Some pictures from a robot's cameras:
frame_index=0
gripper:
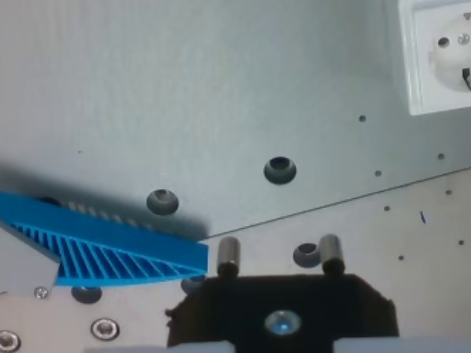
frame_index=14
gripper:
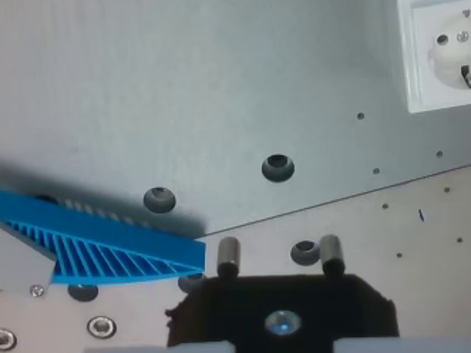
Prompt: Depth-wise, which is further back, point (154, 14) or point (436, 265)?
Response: Point (436, 265)

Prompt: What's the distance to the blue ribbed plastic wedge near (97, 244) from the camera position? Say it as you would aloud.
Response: Forty-six centimetres

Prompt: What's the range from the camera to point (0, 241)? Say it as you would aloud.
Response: Forty-five centimetres

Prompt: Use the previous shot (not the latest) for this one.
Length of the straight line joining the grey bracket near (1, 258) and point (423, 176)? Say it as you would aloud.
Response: Twenty-three centimetres

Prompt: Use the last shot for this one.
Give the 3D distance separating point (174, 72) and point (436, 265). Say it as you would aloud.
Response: Twenty centimetres

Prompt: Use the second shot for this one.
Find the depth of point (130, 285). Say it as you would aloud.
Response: Fifty-one centimetres

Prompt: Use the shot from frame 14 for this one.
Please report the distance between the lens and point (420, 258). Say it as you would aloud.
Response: Fifty centimetres

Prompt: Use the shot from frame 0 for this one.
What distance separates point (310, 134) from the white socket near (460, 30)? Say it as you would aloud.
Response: Ten centimetres

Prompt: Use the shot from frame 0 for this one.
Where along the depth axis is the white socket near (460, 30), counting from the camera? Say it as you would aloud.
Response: Forty centimetres

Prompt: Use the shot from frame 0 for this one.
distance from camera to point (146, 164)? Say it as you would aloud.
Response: Forty-eight centimetres

